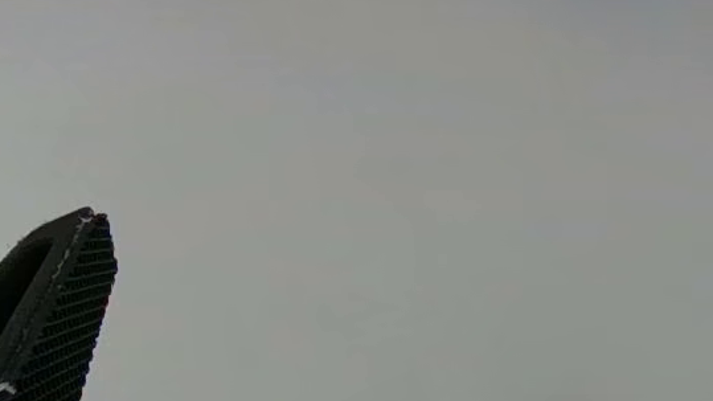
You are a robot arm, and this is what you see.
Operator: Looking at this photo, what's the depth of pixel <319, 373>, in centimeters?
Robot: That's 26.0 centimeters.
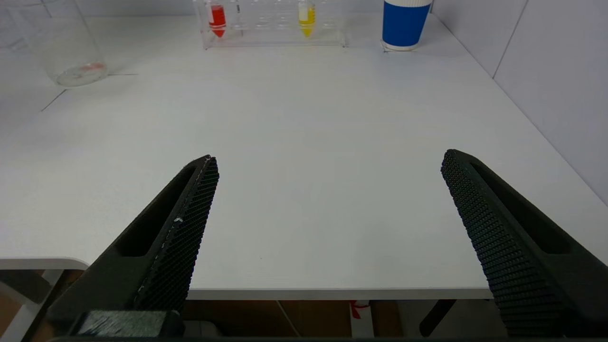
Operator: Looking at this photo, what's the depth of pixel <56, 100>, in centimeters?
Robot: That's 40.4 centimeters.
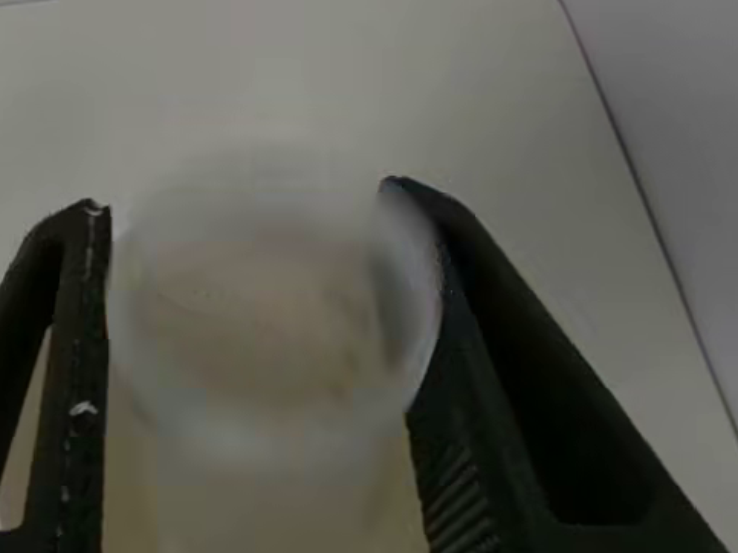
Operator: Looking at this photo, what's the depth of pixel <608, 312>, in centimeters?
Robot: That's 24.7 centimeters.
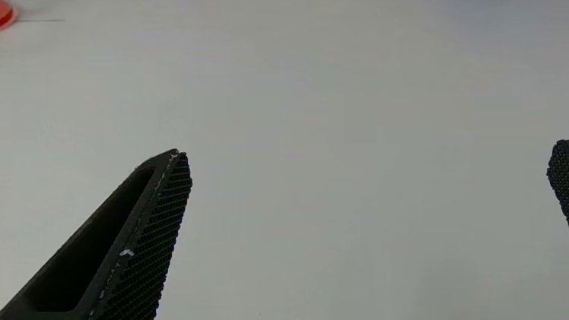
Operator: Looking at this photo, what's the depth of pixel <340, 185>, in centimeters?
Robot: That's 29.2 centimeters.
